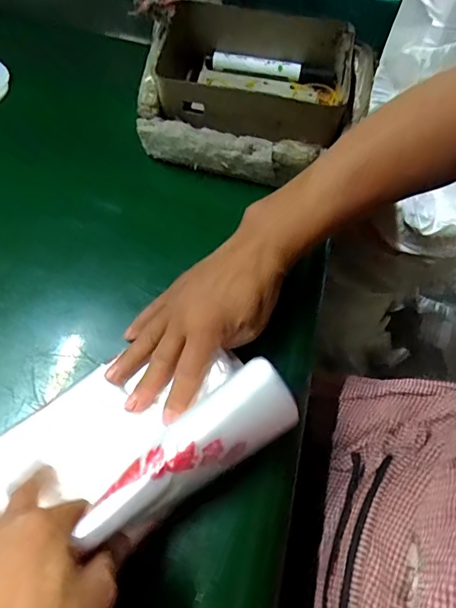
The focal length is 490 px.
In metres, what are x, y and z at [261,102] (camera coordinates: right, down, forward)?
(0.029, -0.172, 0.415)

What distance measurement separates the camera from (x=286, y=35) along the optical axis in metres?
0.46

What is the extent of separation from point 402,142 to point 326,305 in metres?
0.67

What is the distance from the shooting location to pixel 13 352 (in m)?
0.40

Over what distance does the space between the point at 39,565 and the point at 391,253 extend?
2.001ft

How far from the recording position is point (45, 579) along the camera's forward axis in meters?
0.24

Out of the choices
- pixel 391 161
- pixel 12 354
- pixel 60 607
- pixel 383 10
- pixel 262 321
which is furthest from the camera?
pixel 383 10

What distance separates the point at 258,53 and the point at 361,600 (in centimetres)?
48.2

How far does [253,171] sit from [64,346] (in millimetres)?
225

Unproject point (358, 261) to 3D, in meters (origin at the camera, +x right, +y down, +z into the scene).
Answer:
(0.210, -0.067, 0.774)

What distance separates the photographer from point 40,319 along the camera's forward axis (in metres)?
0.41

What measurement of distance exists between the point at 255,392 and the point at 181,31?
0.35 m

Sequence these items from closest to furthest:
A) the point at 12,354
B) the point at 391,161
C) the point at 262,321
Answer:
the point at 391,161, the point at 262,321, the point at 12,354

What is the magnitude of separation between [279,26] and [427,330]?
2.764 feet

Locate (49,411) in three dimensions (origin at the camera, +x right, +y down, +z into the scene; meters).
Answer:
(-0.135, 0.081, 0.375)

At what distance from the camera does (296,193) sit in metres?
0.34

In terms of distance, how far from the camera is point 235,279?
1.143 feet

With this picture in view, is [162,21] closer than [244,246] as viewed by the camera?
No

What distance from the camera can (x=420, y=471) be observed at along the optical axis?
0.37 meters

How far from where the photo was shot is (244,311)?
0.35 meters

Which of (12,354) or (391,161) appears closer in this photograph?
(391,161)

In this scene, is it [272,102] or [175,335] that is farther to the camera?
[272,102]

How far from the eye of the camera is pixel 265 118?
0.43 m
